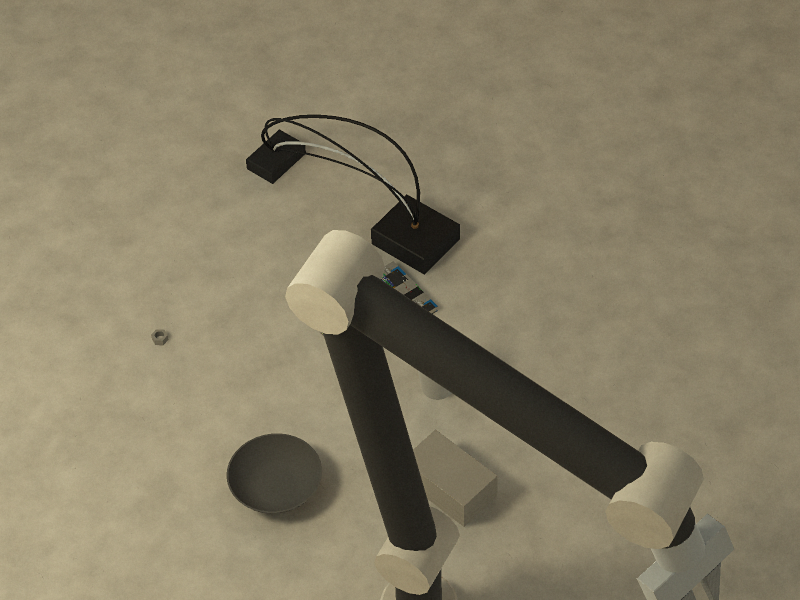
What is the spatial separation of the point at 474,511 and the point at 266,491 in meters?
0.354

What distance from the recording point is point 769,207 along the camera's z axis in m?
3.830

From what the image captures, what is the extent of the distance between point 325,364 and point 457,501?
16.09 inches

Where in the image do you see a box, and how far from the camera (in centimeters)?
[454, 478], 338.9 centimeters

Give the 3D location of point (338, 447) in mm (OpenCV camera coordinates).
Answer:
(-105, 253, 3510)

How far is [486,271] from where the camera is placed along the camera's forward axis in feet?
12.299

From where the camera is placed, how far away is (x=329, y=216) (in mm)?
3842

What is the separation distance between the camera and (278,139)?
392.8cm

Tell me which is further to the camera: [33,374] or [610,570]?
[33,374]

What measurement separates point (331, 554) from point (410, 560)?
32.0 centimetres

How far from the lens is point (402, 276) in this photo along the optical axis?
3.728 metres

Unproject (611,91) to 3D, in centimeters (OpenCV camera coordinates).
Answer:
(41.6, -41.0, 403.1)

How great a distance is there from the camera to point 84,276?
3.765m

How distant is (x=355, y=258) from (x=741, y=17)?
5.630 ft

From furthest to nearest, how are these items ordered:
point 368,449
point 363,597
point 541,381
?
point 541,381 → point 363,597 → point 368,449

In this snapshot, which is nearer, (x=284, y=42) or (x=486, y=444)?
(x=486, y=444)

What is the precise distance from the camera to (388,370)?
2851 mm

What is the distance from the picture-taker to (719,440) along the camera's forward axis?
350.0 cm
